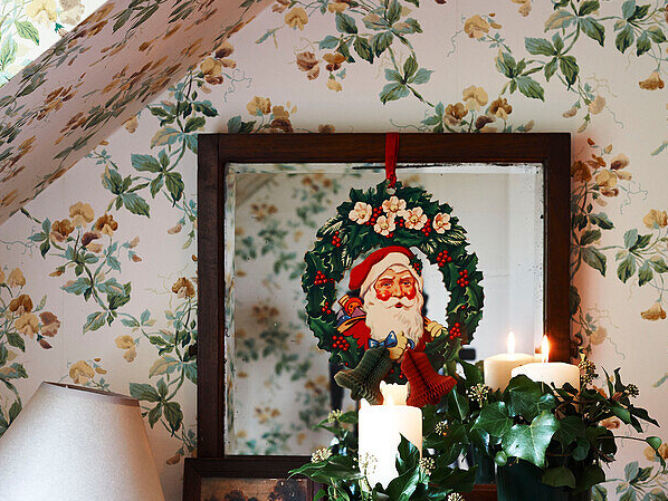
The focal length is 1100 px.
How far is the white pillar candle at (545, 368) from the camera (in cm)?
165.6
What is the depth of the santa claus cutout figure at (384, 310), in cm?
198.3
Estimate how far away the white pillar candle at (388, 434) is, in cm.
155.6
